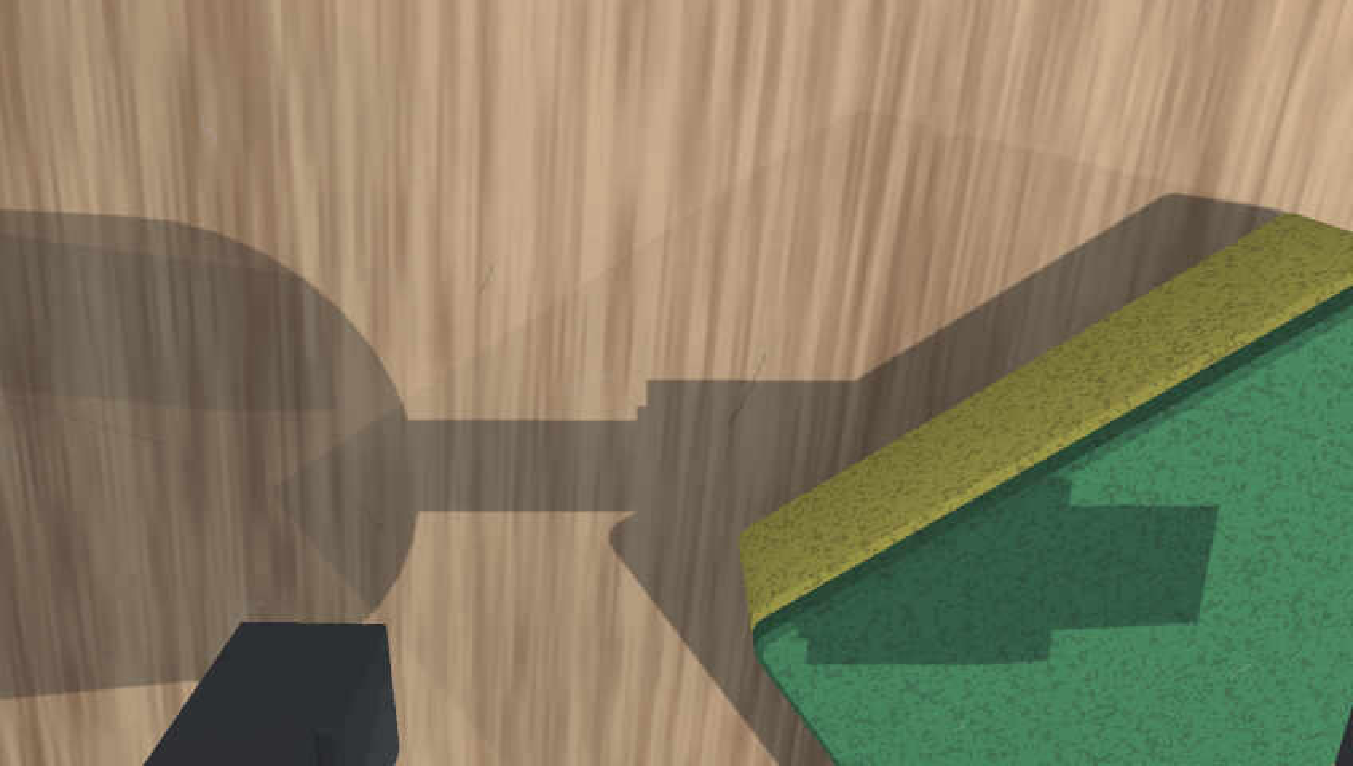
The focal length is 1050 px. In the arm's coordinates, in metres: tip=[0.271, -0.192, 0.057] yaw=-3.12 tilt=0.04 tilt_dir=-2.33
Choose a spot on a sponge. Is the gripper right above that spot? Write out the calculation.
Sponge: at (1096, 543)
Going straight down, the gripper lands at: (798, 461)
Error right in the image ≈ 0.035 m
Error up in the image ≈ 0.003 m
Image right, in the arm's axes = (cos(yaw), sin(yaw)) = (cos(-3.12), sin(-3.12)) = (-1.000, -0.022)
Image up, in the arm's axes = (-sin(yaw), cos(yaw)) = (0.022, -1.000)
Move = error right × image right + error up × image up = 0.035 × (-1.000, -0.022) + 0.003 × (0.022, -1.000) = (-0.035, -0.004) m
Goal = tip + move = (0.271, -0.192) + (-0.035, -0.004) = (0.236, -0.196) m
Distance to move = √((-0.035)² + (-0.004)²) = 0.035 m
Lined up (within 0.02 m)? 0.035 ≥ 0.02, so no
